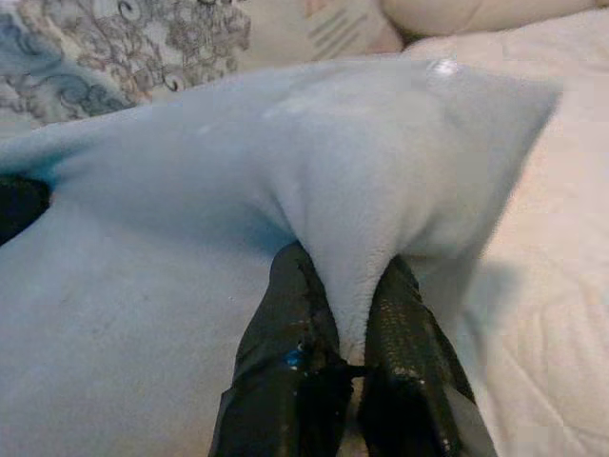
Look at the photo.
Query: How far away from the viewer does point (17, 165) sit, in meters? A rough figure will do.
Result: 0.14 meters
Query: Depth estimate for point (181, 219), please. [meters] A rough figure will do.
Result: 0.12 meters
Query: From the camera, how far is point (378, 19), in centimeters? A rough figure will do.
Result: 94 centimeters
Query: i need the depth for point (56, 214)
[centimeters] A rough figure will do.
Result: 15 centimeters
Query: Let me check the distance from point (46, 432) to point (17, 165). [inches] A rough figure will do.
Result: 4 inches
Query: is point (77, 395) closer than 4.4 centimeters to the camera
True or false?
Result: False
